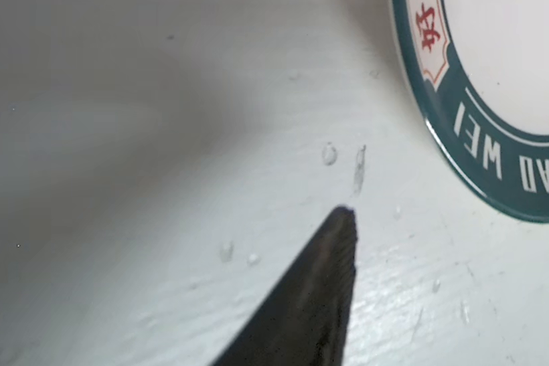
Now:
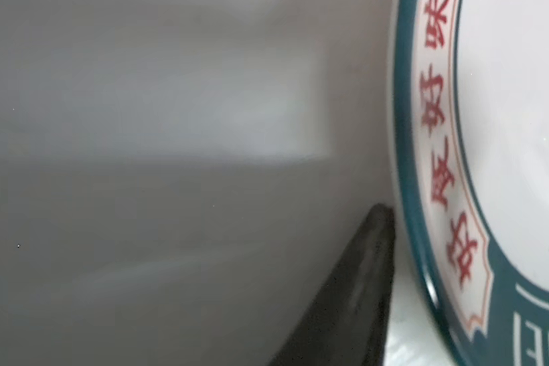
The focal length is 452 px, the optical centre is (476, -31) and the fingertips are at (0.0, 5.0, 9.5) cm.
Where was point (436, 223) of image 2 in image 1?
out of view
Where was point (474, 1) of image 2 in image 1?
out of view
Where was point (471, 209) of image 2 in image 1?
[439, 11]
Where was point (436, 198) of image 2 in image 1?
out of view
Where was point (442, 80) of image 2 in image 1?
out of view
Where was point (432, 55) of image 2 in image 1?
out of view
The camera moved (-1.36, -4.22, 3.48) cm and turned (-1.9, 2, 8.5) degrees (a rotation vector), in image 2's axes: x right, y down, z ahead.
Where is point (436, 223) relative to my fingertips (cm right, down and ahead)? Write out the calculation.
Match in image 1: out of view, so can't triangulate
Estimated depth ≈ 9.0 cm
Right of the camera ≈ -0.8 cm
Down from the camera ≈ 4.8 cm
From the fingertips = (right, down, depth) - fingertips = (-0.8, 4.8, 9.0) - (0.0, 5.0, 9.5) = (-0.8, -0.2, -0.5) cm
Between the fingers? yes
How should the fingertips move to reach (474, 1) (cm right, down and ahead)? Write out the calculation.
Match in image 1: out of view, so can't triangulate
Estimated depth ≈ 11.7 cm
Right of the camera = (x - centre x) · depth / focal length = (474 - 476) · 11.7 / 452 = -0.1 cm
Down from the camera = (y - centre y) · depth / focal length = (1 - (-31)) · 11.7 / 452 = 0.8 cm
From the fingertips = (right, down, depth) - fingertips = (-0.1, 0.8, 11.7) - (0.0, 5.0, 9.5) = (-0.1, -4.2, 2.2) cm
Between the fingers? no
